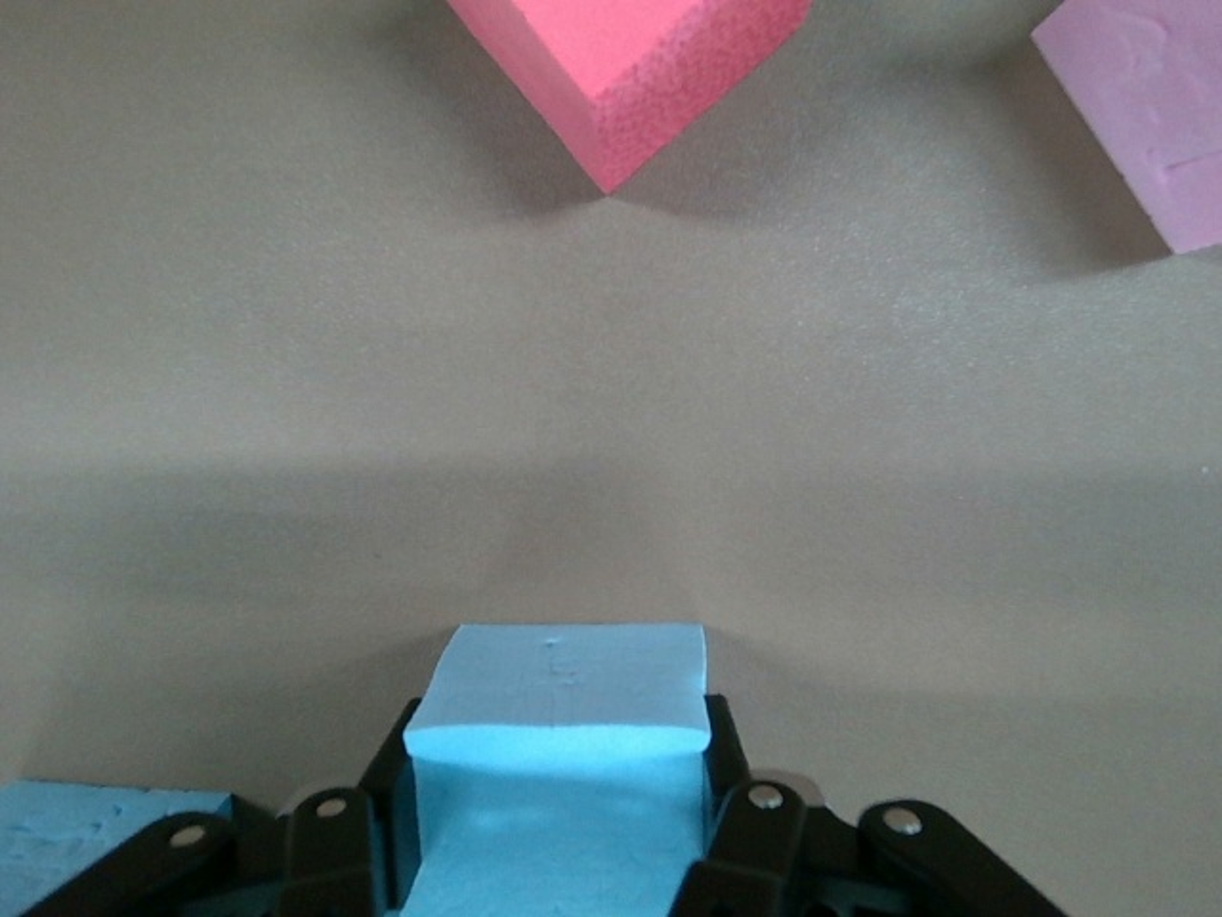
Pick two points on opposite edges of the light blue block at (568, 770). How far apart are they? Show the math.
Actual size ≈ 5.1 cm
Opposite edges: (417, 770), (703, 770)
Size in pixels = 703 - 417 = 286 px
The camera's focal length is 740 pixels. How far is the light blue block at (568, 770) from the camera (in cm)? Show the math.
Depth = focal length × actual size / size in pixels = 740 × 5.1 / 286 = 13.2 cm
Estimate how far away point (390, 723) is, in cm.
19.0
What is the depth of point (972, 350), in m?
0.176
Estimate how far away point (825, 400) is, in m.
0.178
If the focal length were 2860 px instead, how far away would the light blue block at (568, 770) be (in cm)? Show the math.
Depth = focal length × actual size / size in pixels = 2860 × 5.1 / 286 = 51.0 cm
